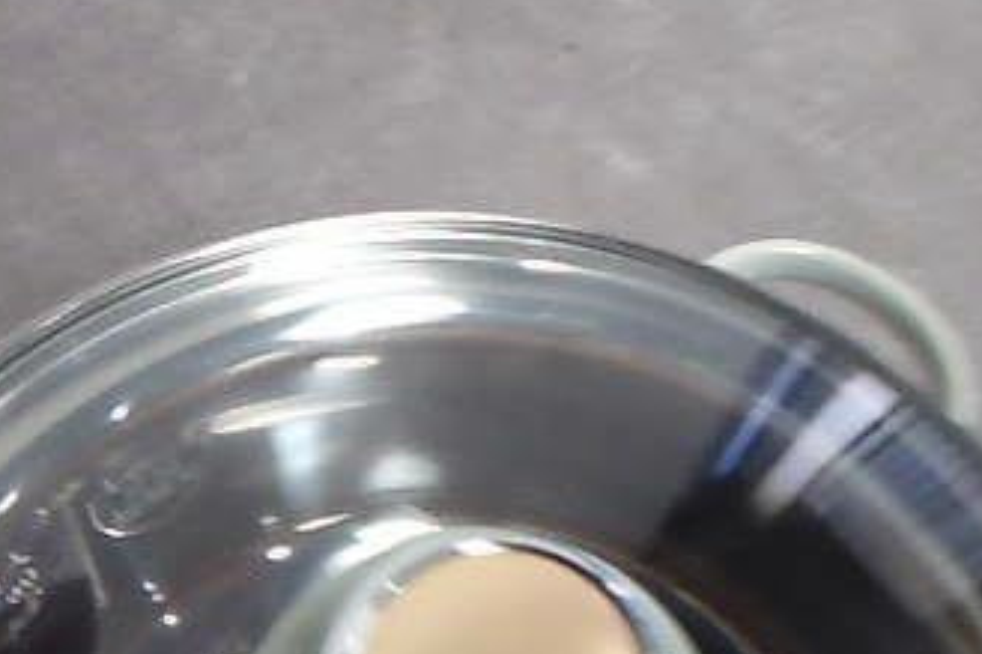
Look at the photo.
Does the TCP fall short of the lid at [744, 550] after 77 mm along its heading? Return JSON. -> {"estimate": true}
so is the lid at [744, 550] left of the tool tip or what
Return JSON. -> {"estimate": false}
